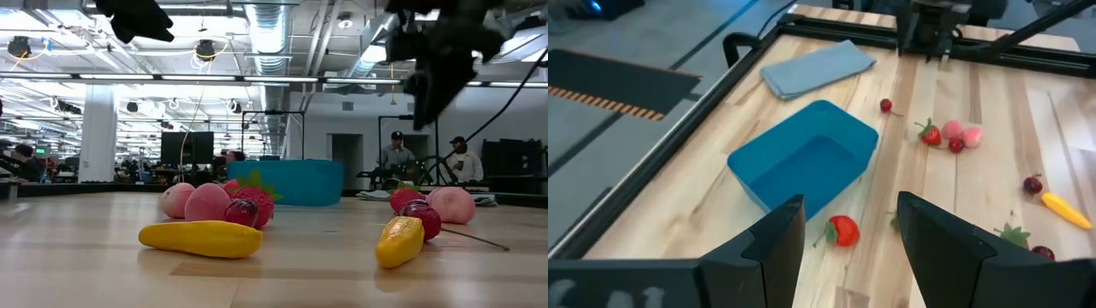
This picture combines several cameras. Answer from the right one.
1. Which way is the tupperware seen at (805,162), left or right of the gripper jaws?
Left!
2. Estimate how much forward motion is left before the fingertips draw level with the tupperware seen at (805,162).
I'd say 319 millimetres.
